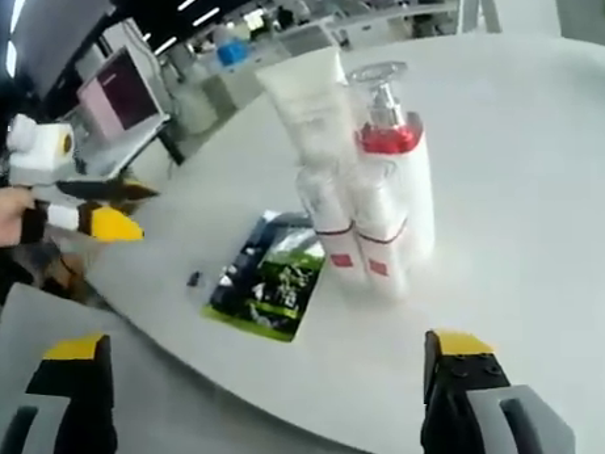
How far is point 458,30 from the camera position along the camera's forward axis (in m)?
1.192

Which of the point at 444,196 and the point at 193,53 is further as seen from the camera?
the point at 193,53

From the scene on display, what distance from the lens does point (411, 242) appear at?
193 mm

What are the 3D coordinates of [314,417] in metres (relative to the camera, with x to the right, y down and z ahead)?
(0.013, 0.141, 0.171)

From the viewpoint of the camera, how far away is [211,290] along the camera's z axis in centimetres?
30.8

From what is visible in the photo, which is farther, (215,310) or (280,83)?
(215,310)

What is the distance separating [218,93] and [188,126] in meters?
0.611

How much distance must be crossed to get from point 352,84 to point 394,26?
2613mm

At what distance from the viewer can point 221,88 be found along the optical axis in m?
2.964

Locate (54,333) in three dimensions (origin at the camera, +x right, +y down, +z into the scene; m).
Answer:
(-0.276, 0.130, 0.205)

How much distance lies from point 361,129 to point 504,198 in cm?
19.5

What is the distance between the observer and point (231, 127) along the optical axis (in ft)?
2.522

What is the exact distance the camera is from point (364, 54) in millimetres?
890

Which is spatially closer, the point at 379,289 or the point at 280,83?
the point at 280,83

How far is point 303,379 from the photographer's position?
197mm

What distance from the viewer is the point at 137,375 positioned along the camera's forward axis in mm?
245

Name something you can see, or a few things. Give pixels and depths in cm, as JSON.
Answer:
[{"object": "red collar", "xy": [390, 139], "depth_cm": 15.8}, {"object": "tall white tube", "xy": [306, 110], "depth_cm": 17.4}, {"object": "flat green-and-black sachet", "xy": [271, 281], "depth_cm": 28.3}]

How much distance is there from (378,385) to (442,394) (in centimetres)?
12.2
